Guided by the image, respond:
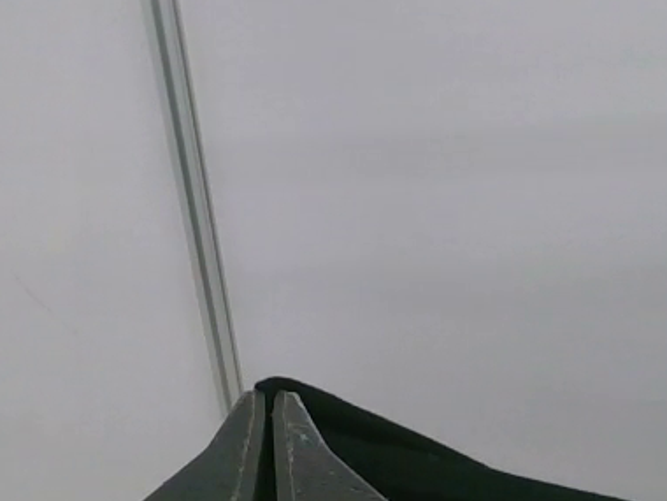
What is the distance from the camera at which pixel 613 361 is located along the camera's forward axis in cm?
80.5

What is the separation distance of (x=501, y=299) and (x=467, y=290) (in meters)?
0.04

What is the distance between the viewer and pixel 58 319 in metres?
0.56

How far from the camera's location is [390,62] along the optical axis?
0.71 m

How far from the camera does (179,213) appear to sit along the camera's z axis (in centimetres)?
78.3

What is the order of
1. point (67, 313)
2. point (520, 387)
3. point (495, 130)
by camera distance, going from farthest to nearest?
1. point (520, 387)
2. point (495, 130)
3. point (67, 313)

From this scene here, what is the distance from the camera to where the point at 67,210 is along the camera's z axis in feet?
1.89

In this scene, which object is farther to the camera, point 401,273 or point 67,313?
point 401,273

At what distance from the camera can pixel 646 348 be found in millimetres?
792

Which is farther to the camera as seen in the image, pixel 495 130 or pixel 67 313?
pixel 495 130

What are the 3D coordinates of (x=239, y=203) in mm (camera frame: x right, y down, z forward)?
(-110, -54, 802)

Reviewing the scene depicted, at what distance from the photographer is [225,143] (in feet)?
2.54

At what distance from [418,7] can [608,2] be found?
16.7 cm

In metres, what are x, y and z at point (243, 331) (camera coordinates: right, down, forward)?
(-0.117, 0.104, 0.877)

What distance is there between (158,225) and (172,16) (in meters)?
0.21

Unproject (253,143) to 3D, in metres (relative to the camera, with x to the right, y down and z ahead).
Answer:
(-0.089, -0.116, 0.768)

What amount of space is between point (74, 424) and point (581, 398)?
1.909 ft

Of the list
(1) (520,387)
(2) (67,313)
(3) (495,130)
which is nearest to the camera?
(2) (67,313)

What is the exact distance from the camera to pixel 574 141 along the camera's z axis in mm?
712

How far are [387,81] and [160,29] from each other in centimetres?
23.3

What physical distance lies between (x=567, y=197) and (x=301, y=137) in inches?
11.19

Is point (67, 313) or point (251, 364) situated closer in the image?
point (67, 313)

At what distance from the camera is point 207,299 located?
840 millimetres
